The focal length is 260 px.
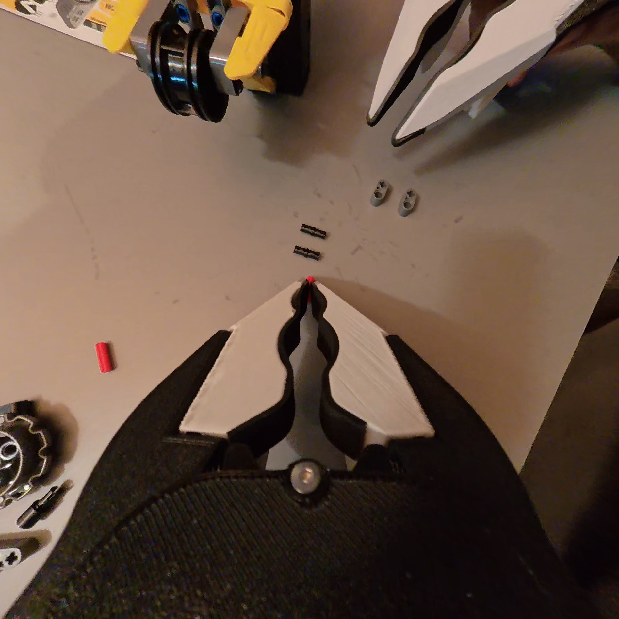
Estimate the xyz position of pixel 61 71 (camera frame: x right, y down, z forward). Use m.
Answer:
(-0.171, -0.165, 0.184)

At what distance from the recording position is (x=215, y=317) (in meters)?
0.151

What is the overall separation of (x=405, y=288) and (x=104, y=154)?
0.211 m

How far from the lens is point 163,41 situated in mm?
102

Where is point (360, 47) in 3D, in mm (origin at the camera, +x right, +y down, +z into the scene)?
(40, -205, 206)

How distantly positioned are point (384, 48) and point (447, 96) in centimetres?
14.2

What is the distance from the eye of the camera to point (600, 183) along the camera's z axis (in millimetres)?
190

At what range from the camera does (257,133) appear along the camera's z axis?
18.2 centimetres

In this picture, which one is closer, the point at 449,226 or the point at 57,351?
the point at 57,351

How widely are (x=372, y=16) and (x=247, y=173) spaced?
0.588 feet

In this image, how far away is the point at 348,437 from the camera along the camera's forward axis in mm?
71

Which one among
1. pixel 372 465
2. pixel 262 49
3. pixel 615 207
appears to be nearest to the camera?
pixel 372 465

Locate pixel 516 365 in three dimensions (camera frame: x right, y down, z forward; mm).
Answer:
(123, 33, 155)

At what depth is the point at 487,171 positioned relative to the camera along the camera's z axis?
186mm

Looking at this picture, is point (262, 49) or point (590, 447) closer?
point (262, 49)

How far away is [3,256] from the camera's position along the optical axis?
15.1 cm

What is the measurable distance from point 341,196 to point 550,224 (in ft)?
0.474

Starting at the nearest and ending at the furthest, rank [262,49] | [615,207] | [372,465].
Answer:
[372,465] < [262,49] < [615,207]

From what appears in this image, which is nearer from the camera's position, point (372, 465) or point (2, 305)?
point (372, 465)

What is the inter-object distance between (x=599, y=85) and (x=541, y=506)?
12.40 inches

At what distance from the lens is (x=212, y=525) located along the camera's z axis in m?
0.045

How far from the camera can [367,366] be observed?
82 mm

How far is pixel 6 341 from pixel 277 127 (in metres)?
0.205
